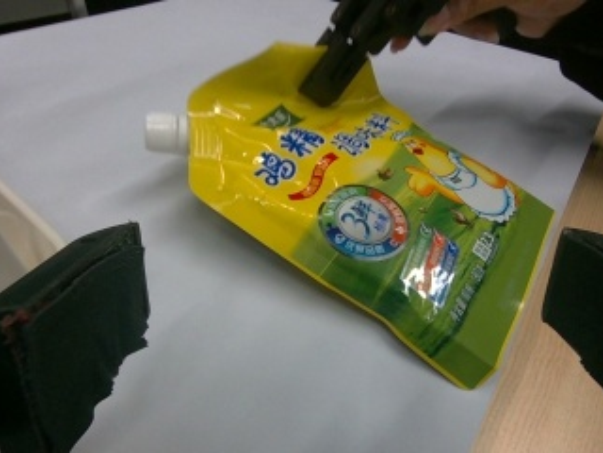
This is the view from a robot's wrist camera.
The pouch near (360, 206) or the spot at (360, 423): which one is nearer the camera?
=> the spot at (360, 423)
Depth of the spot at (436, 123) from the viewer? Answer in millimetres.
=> 325 millimetres
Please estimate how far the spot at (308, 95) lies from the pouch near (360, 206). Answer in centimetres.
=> 8.5 centimetres
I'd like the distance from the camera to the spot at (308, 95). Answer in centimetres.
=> 24.0 centimetres
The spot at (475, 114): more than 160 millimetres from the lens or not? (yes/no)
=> yes
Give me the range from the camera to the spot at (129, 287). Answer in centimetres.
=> 7.8 centimetres
